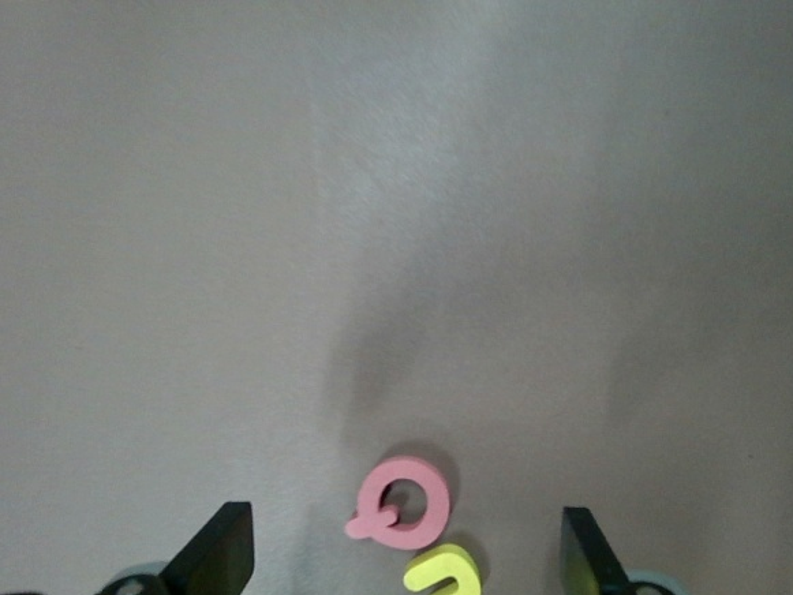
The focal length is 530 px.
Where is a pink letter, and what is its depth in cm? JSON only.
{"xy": [374, 521], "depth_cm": 18.6}
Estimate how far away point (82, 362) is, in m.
0.197
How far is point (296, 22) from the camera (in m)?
0.191
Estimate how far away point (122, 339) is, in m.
0.196
